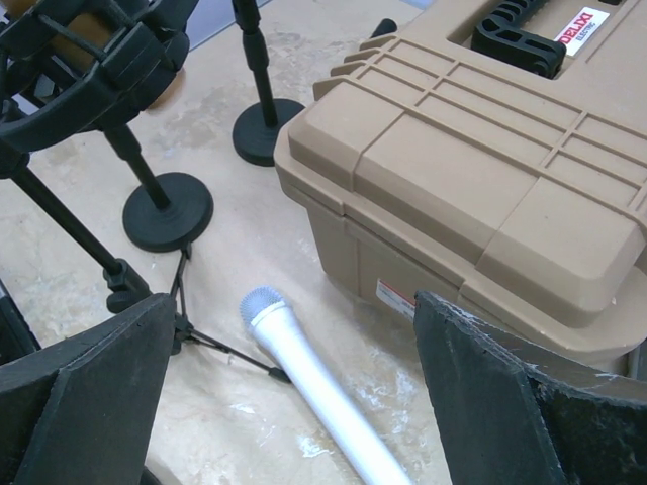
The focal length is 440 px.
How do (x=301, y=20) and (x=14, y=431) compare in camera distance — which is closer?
(x=14, y=431)

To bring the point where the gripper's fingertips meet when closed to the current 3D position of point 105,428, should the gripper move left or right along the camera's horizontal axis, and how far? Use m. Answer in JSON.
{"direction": "left", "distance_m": 0.036}

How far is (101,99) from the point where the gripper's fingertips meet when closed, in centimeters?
10.8

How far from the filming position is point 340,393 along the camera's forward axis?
1.231 ft

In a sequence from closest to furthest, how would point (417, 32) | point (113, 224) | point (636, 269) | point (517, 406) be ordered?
point (517, 406) → point (636, 269) → point (417, 32) → point (113, 224)

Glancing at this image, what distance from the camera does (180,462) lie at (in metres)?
0.379

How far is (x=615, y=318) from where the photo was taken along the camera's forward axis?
0.750 ft

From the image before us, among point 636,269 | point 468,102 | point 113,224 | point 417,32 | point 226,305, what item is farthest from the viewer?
point 113,224

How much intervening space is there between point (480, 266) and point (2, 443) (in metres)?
0.226

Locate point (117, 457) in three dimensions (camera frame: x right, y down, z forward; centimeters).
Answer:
(-4.8, 5.0, 9.8)

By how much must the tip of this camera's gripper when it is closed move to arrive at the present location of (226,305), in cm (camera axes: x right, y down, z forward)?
(-9.0, 3.8, 30.7)

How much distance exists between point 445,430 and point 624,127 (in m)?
0.224

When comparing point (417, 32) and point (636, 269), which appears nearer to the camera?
point (636, 269)

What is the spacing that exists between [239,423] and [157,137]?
399 mm

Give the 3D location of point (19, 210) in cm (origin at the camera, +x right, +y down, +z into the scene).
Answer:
(-39.6, -4.2, 54.3)

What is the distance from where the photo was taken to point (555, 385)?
0.073m

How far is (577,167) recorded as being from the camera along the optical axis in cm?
24.7

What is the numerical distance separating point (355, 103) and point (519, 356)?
227 mm

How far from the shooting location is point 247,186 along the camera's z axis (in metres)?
0.536

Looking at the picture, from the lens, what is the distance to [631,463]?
0.057 metres

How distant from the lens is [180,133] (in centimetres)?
59.2

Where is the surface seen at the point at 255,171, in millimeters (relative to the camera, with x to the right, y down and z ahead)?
(-87, -89, 548)

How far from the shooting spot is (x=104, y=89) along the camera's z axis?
157 mm

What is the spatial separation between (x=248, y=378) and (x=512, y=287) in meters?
0.269

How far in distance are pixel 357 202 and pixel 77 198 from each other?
0.433 m

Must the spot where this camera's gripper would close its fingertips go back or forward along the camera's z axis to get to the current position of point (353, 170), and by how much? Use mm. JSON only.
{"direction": "forward", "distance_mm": 121}

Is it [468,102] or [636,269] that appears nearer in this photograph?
[636,269]
